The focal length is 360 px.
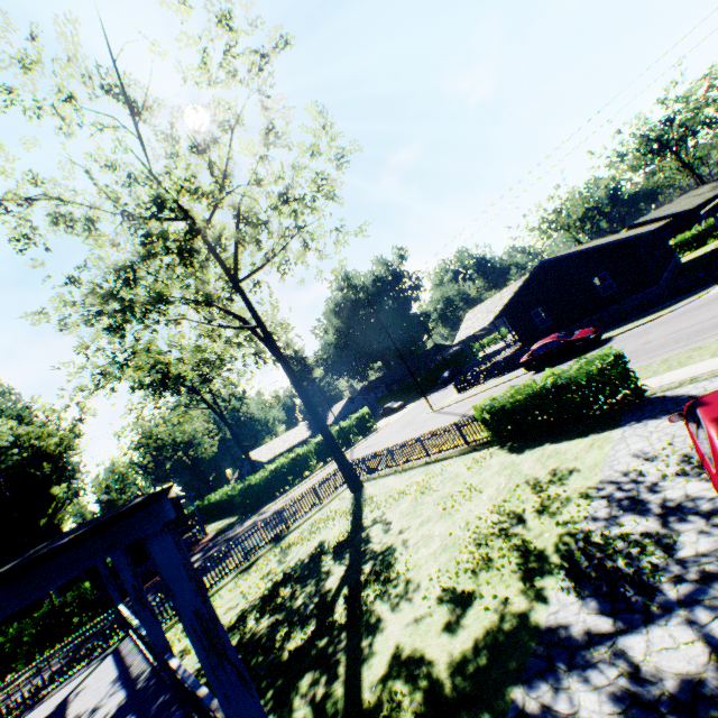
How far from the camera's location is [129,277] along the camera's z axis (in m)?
17.9

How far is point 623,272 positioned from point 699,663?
91.2 ft

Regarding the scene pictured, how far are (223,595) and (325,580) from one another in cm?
690

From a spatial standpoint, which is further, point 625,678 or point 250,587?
point 250,587

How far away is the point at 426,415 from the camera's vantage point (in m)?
33.0

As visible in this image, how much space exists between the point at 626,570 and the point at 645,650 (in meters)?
1.40

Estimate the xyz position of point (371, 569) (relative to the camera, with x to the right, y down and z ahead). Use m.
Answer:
(0.36, 5.89, 10.05)

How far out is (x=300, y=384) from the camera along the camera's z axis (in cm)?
2047

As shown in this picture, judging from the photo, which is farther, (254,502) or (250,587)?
(254,502)

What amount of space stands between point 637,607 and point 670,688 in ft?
3.75

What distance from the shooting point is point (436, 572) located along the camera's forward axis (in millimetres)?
8242

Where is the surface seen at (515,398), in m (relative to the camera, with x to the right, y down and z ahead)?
(5.71, 1.45, 13.09)

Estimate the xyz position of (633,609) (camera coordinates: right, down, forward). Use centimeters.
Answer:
(372, 340, 487)

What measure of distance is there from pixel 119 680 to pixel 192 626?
10.5m

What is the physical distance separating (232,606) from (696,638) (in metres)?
14.0

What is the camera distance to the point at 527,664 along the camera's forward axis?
4941mm

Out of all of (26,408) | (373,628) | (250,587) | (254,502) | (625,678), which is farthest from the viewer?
(26,408)

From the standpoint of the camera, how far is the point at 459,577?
301 inches

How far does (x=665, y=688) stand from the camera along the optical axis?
12.6 ft

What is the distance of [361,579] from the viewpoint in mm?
9914

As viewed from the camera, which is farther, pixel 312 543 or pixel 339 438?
pixel 339 438

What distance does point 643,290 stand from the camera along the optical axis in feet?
81.7

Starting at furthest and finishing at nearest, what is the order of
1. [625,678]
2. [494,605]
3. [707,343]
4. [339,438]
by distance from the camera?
[339,438], [707,343], [494,605], [625,678]
